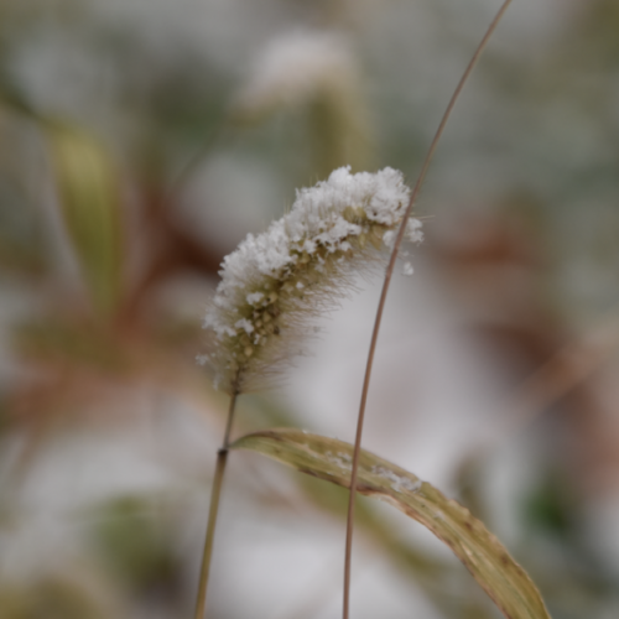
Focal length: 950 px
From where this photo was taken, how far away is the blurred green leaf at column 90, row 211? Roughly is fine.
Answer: 27cm.
